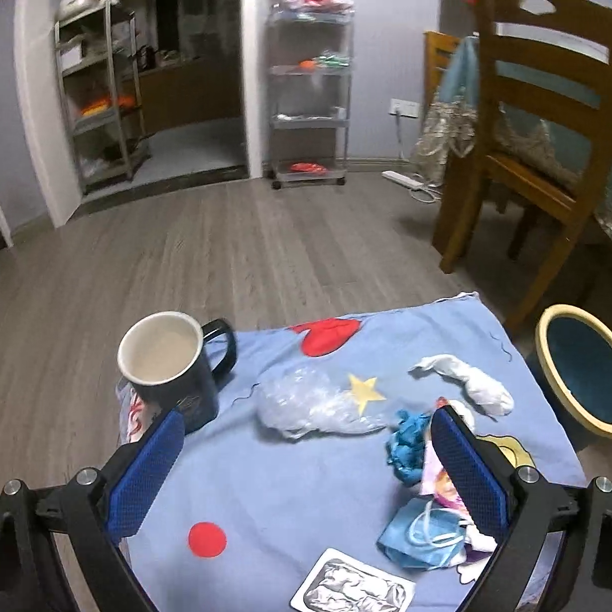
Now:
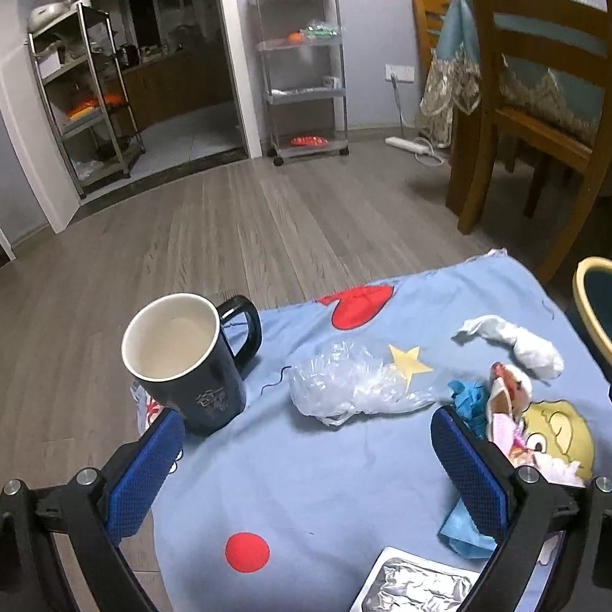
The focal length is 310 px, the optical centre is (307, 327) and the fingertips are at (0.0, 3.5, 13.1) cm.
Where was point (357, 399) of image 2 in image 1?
[314, 417]
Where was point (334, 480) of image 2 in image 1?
[289, 486]
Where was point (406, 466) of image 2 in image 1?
[354, 480]
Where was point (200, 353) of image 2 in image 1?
[184, 364]
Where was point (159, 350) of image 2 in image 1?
[150, 357]
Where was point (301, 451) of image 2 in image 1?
[263, 458]
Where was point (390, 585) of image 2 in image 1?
[329, 582]
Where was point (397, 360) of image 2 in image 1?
[354, 388]
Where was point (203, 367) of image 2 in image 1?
[185, 376]
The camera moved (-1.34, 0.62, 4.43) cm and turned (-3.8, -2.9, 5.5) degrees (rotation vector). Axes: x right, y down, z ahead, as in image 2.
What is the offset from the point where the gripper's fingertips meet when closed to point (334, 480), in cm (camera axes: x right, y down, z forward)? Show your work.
In image 1: (289, 486)
Lens distortion: too large to triangulate
Depth ≈ 24.2 cm
Right of the camera ≈ 2.3 cm
Down from the camera ≈ 13.1 cm
From the fingertips = (right, down, depth) - fingertips = (2.3, 13.1, 24.2) - (0.0, 3.5, 13.1) = (2.3, 9.6, 11.1) cm
Is that point where the fingertips would close? no
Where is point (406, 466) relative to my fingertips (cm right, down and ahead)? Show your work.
In image 1: (354, 480)
Lens distortion: too large to triangulate
Depth ≈ 24.4 cm
Right of the camera ≈ 8.8 cm
Down from the camera ≈ 12.3 cm
From the fingertips = (right, down, depth) - fingertips = (8.8, 12.3, 24.4) - (0.0, 3.5, 13.1) = (8.8, 8.8, 11.3) cm
Is that point where the fingertips would close? no
